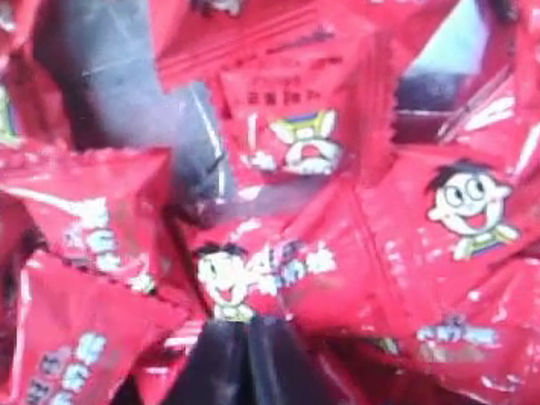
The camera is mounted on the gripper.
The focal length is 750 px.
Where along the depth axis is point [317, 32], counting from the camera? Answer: Point [317, 32] sits about 12.5 centimeters away.
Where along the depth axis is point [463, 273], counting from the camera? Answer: Point [463, 273] sits about 13.2 centimeters away.
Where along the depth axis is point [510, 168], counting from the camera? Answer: Point [510, 168] sits about 12.4 centimeters away.
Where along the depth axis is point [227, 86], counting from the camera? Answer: Point [227, 86] sits about 12.1 centimeters away.
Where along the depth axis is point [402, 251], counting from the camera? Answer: Point [402, 251] sits about 13.1 centimeters away.
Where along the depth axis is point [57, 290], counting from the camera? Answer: Point [57, 290] sits about 13.0 centimeters away.
